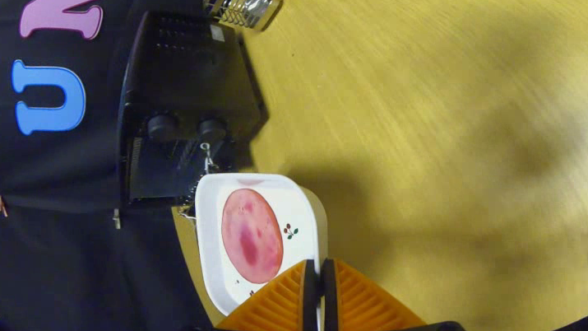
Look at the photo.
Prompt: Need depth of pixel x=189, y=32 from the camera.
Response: About 33.4 cm.

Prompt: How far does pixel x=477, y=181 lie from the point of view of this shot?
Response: Around 16.0 cm.

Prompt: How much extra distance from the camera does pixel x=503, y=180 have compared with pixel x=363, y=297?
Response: 4.3 cm farther.

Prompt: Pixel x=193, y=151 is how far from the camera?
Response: Its depth is about 36.9 cm.

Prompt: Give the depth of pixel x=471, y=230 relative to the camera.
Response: 16.6 cm, roughly.

